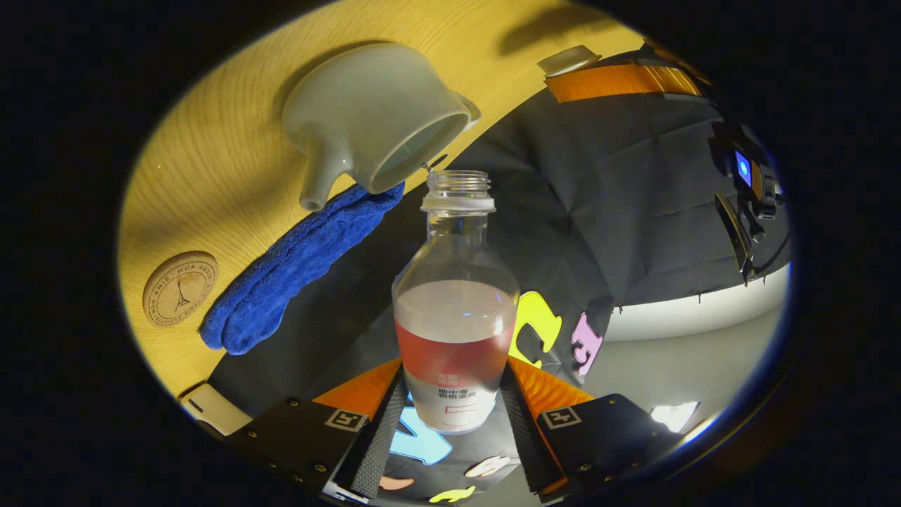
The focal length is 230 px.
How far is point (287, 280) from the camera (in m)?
0.193
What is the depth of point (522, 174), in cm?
63.9
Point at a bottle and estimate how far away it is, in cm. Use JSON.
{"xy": [455, 289], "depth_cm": 8.1}
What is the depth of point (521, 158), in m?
0.626
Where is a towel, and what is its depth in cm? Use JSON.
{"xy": [314, 236], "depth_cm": 19.5}
